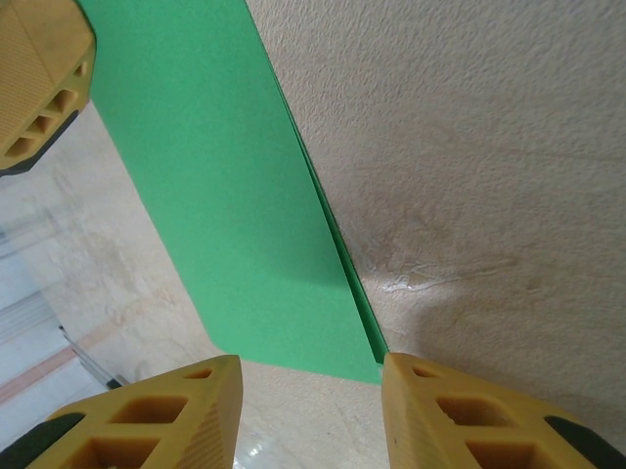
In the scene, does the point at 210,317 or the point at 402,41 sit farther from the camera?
the point at 210,317

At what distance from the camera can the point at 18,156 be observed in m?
0.14

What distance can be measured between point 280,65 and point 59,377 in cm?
75.4

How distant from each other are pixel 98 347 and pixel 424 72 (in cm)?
50.0

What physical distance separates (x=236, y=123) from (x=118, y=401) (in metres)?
0.07

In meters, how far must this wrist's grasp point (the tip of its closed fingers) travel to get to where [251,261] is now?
0.05

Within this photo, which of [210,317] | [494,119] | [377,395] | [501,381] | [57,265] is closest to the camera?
[494,119]

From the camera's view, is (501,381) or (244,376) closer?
(501,381)

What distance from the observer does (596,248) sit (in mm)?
59

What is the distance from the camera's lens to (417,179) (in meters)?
0.07

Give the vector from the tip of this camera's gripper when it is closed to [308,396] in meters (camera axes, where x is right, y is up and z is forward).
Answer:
(-0.002, -0.029, 0.054)

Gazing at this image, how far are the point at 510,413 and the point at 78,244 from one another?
0.968ft

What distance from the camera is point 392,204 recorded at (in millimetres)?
81

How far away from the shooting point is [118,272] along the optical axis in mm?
241

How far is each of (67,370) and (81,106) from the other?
0.66 metres

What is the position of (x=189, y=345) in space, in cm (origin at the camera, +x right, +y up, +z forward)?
(-6.9, -6.4, 21.7)

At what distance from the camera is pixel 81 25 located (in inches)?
4.83

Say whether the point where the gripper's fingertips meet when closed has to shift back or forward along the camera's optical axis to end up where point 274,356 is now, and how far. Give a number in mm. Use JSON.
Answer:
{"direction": "forward", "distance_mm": 58}

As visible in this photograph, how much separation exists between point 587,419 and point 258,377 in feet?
0.42

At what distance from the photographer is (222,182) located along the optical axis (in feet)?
0.39

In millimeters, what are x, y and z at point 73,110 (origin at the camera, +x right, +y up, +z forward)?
(-91, 46, 146)

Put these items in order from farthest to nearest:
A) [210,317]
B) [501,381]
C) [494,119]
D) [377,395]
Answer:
[210,317]
[377,395]
[501,381]
[494,119]

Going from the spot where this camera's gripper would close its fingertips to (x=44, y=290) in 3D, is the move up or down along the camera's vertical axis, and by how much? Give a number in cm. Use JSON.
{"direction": "down", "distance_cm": 4.9}

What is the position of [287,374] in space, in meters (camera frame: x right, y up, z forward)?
(-0.009, -0.056, 0.151)

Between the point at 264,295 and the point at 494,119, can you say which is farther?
the point at 264,295

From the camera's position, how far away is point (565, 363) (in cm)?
7.2

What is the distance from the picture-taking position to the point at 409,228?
81mm
